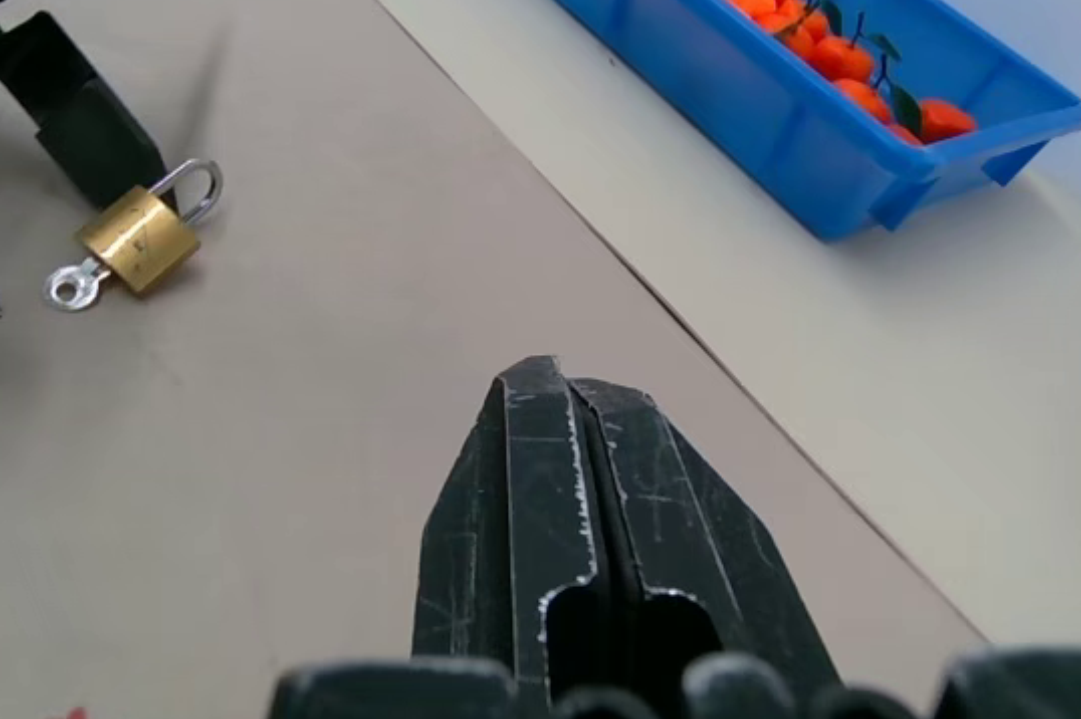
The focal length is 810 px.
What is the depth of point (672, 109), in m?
0.426
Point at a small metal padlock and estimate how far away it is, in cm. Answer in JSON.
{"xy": [139, 242], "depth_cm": 22.0}
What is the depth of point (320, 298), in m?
0.247
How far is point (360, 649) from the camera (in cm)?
18.0
